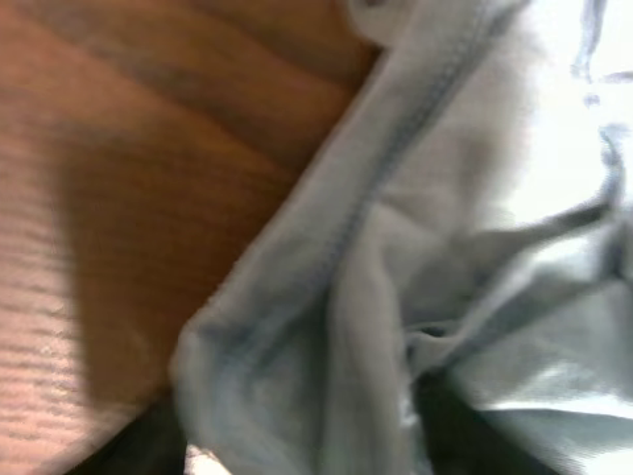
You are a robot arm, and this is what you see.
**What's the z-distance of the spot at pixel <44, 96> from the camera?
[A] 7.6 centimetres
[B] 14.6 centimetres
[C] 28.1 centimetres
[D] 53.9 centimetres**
[A] 7.6 centimetres

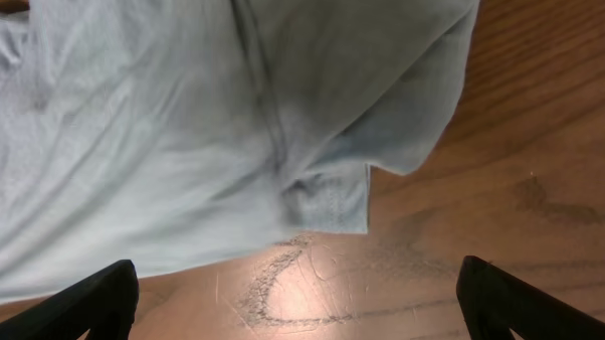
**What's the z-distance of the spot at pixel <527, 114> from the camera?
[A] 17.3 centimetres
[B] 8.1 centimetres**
[A] 17.3 centimetres

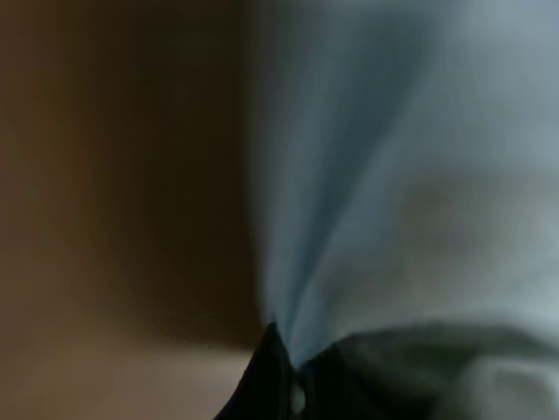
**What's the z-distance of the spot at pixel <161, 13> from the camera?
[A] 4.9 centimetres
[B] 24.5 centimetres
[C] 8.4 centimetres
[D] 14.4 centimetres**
[C] 8.4 centimetres

